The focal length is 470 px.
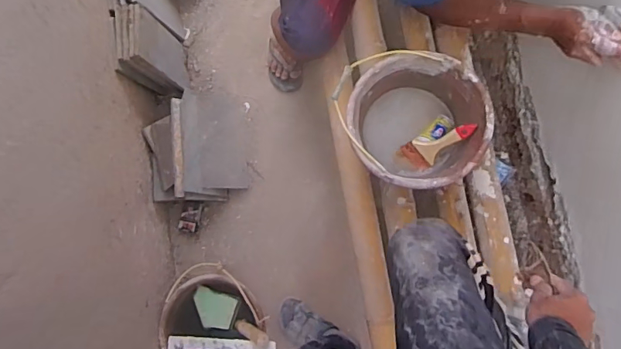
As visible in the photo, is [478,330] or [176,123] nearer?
[478,330]

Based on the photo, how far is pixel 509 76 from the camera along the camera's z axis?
1344 mm

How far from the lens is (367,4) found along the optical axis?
120.6cm

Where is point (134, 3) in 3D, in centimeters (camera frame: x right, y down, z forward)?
(-48.0, -46.5, 122.5)

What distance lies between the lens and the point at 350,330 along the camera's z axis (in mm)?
1391

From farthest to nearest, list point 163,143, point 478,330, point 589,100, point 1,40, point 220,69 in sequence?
point 220,69 → point 163,143 → point 589,100 → point 1,40 → point 478,330

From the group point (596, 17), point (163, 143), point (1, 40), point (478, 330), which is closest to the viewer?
point (478, 330)

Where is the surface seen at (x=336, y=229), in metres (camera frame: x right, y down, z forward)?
(0.076, 0.168, 1.435)

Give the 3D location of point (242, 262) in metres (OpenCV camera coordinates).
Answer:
(-0.210, 0.266, 1.407)

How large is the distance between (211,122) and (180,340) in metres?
0.630

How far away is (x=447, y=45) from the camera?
1193 mm

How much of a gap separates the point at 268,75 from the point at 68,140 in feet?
2.353

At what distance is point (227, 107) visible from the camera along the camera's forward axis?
1.429m

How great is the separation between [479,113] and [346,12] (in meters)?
0.425

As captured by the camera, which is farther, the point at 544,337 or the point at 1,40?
the point at 1,40

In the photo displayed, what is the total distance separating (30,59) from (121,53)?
0.407 m

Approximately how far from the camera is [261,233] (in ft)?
4.706

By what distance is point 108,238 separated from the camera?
101.3cm

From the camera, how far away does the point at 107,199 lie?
40.94 inches

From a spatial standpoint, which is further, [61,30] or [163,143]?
[163,143]

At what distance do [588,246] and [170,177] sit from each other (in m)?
1.079

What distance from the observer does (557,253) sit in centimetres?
126.2

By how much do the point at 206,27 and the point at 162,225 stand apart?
2.214ft
